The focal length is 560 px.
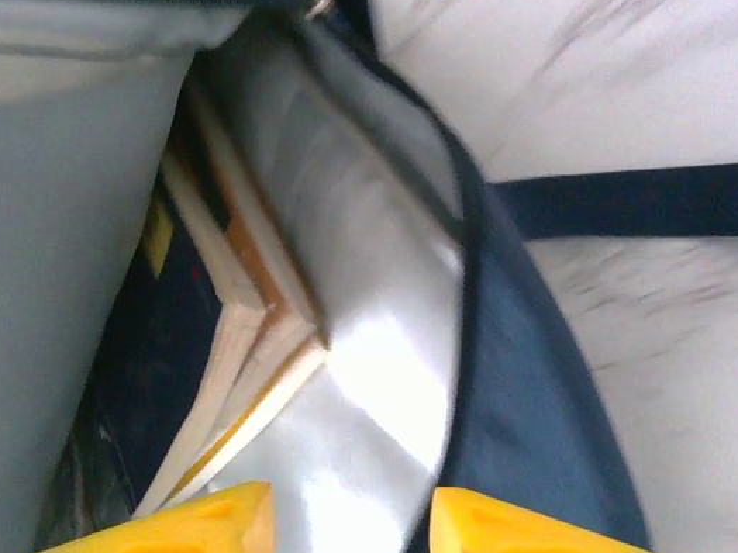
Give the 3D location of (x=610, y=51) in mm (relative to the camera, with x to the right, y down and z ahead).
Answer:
(94, -87, 221)

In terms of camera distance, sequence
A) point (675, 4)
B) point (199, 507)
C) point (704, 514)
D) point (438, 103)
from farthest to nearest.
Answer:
point (438, 103)
point (675, 4)
point (704, 514)
point (199, 507)

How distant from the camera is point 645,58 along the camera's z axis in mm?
211

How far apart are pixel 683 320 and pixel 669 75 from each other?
8.9 centimetres

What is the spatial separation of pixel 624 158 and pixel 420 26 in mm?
134

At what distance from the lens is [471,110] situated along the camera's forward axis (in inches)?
10.08

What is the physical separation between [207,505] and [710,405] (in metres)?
0.16

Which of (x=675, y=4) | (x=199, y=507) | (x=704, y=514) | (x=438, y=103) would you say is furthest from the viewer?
(x=438, y=103)

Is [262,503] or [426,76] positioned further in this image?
[426,76]

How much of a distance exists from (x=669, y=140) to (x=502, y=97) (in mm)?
74

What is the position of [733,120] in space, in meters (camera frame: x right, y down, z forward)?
(0.121, -0.052, 0.189)

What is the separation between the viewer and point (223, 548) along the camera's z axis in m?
0.07

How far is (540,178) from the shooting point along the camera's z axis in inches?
8.91

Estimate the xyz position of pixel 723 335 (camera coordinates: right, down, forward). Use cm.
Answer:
(11.1, 1.9, 17.6)

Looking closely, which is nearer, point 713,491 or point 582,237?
point 713,491

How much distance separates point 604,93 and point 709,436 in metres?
0.13

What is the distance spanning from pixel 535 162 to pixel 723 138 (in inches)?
2.54

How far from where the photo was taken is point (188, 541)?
2.70 inches

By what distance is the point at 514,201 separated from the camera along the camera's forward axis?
232 mm

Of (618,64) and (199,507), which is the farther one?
(618,64)

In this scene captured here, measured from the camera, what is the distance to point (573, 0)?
0.24m

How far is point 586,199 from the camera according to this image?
0.699 feet

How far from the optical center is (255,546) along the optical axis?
3.07 inches
